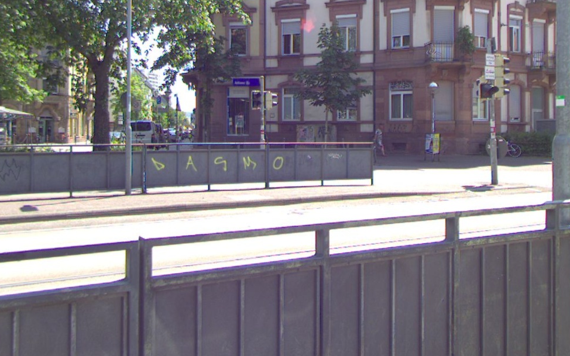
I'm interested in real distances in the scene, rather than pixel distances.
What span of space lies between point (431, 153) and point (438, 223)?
65.9 ft

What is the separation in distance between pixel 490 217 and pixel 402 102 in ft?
74.2

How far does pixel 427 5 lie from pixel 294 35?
1096 centimetres

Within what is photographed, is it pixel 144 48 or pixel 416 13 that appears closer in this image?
pixel 144 48

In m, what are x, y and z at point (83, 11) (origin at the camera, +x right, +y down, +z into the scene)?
(-7.23, -5.71, 20.11)

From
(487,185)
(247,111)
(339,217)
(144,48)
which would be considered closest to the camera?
(339,217)

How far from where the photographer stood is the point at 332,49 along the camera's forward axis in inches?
1082

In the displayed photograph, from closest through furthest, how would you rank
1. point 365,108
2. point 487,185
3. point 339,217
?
point 339,217
point 487,185
point 365,108

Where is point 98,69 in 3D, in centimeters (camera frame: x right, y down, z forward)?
(-668, -374, 2023)

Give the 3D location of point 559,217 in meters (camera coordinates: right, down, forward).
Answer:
(4.45, 0.59, 9.51)

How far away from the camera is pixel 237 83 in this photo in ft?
112

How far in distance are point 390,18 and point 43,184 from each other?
78.6 feet

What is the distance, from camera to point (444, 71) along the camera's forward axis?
29.9 metres

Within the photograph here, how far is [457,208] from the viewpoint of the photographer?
10.4 m

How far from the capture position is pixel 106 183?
446 inches

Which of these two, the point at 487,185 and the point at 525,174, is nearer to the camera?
the point at 487,185

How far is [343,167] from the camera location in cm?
1404

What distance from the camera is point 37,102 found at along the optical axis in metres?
62.6

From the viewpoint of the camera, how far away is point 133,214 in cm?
937

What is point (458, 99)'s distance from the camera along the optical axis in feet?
98.9

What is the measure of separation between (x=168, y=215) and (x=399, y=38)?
2429cm

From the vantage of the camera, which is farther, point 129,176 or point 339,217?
point 129,176

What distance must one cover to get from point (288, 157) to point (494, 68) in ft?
20.5
